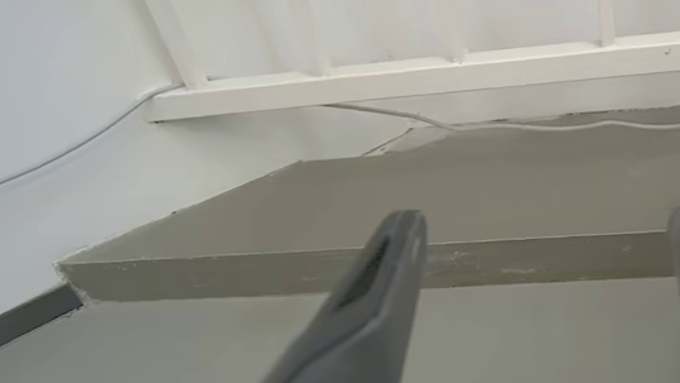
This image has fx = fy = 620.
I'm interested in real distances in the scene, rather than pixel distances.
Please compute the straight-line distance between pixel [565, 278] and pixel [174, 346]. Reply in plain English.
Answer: It's about 52.2cm.
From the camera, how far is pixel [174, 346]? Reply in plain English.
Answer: About 91.2cm from the camera.
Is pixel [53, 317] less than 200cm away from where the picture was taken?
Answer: yes
